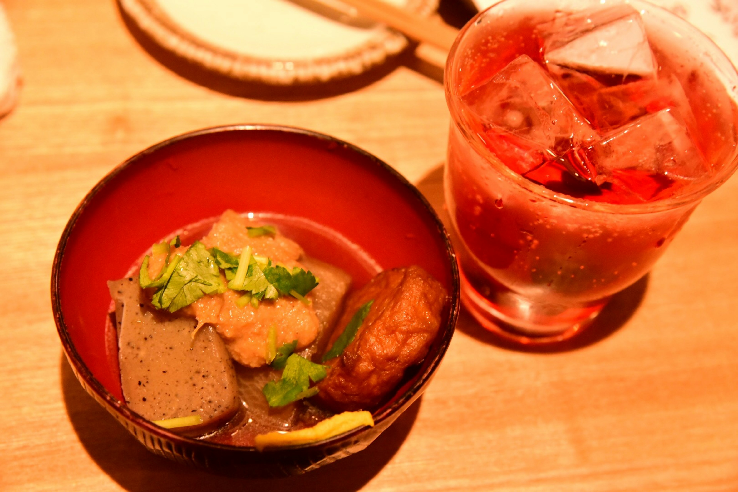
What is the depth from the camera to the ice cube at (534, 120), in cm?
32.5
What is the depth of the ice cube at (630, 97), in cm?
33.9
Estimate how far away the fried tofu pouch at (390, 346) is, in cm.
30.5
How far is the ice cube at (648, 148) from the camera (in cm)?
32.1
